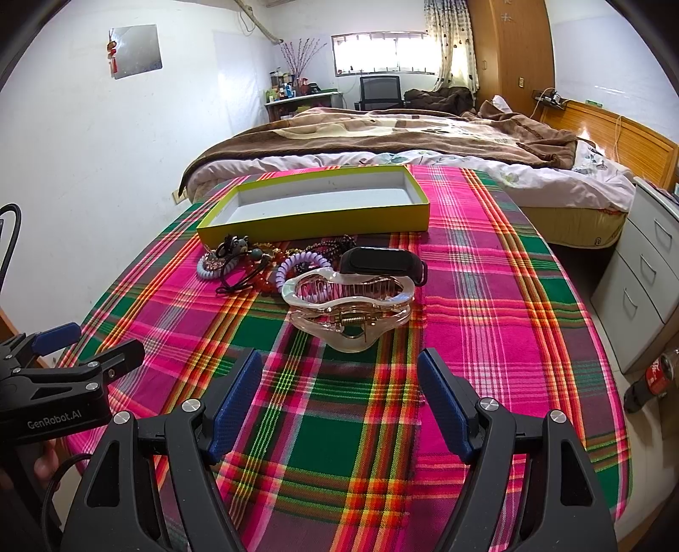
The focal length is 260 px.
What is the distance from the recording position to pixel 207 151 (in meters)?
0.849

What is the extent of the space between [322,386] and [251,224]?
200mm

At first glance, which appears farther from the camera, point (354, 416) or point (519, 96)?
point (519, 96)

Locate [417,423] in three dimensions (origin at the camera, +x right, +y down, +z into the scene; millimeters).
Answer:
(46, 80, 132)

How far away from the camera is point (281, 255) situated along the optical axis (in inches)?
10.53

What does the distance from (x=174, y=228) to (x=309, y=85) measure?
2.798 metres

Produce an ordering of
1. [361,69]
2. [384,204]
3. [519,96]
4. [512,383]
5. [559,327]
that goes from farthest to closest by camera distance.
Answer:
[361,69], [519,96], [384,204], [559,327], [512,383]

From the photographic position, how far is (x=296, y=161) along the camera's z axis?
0.772 m

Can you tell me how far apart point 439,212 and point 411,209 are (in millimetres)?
75

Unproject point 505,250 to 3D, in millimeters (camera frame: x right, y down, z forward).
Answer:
(185, -38, 243)

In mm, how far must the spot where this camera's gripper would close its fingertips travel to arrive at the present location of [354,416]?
44

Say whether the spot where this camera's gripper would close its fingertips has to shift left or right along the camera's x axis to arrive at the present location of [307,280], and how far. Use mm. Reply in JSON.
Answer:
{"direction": "left", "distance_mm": 22}

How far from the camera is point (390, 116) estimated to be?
147.1 centimetres

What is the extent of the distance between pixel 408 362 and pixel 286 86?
3041 mm

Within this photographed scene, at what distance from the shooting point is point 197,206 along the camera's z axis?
0.455m

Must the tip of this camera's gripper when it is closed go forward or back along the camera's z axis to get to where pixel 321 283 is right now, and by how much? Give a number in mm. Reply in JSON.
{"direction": "forward", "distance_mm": 55}

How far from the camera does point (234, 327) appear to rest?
0.206 m

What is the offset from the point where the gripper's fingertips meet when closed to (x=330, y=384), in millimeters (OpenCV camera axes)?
(-6, 28, 30)

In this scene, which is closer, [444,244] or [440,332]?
[440,332]

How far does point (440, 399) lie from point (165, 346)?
0.731 ft

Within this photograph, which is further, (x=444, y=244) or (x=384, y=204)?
(x=384, y=204)

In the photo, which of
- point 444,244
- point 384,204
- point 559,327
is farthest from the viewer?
point 384,204

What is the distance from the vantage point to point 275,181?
0.393 meters

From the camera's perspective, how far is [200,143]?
60.00 inches

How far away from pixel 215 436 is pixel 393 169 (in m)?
0.404

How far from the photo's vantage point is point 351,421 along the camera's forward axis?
0.457 feet

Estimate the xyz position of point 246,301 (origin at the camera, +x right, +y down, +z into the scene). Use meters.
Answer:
(-0.083, 0.015, 0.228)
